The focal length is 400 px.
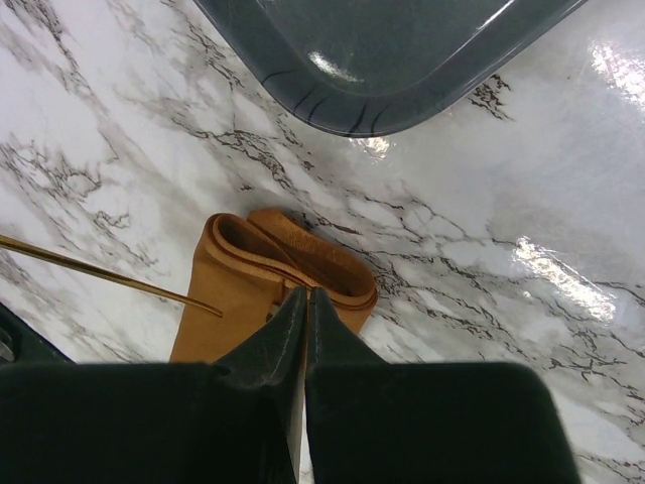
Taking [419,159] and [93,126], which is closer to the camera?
[419,159]

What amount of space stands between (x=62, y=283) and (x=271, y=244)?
0.738ft

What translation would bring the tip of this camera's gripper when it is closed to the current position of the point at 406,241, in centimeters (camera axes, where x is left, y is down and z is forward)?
(-4.1, -2.1, 1.9)

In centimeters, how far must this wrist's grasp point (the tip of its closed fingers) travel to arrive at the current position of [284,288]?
3.1

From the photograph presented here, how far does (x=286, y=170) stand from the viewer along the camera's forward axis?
175mm

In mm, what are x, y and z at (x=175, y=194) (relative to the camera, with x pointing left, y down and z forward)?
(80, -27, 210)

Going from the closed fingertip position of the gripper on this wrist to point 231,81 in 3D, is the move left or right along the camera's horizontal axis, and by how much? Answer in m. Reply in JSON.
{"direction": "left", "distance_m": 0.034}

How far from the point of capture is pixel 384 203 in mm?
164

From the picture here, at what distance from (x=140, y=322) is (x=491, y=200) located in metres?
0.251

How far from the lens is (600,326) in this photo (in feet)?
0.495

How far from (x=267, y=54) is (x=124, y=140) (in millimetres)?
109

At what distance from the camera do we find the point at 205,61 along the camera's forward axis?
167 mm

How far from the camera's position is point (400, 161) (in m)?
0.153

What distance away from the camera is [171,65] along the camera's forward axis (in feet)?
0.571

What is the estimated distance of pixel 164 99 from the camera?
18.5 centimetres

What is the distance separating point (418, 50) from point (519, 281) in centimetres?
9.5

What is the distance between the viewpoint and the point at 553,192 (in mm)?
136

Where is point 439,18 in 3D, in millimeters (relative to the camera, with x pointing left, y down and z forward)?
(-36, -70, 122)

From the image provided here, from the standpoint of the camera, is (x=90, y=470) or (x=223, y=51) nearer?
(x=90, y=470)

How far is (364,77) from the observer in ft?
0.458

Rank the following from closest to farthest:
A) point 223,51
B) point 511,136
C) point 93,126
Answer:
point 511,136 < point 223,51 < point 93,126

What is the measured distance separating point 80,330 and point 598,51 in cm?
38.2

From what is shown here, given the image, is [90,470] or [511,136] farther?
[511,136]

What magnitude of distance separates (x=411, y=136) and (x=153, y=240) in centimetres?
16.5

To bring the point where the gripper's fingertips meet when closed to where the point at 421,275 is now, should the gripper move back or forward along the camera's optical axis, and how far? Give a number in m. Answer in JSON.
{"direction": "forward", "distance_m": 0.023}

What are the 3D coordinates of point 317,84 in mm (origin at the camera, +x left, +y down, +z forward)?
(3, -59, 145)

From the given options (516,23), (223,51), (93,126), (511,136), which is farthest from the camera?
(93,126)
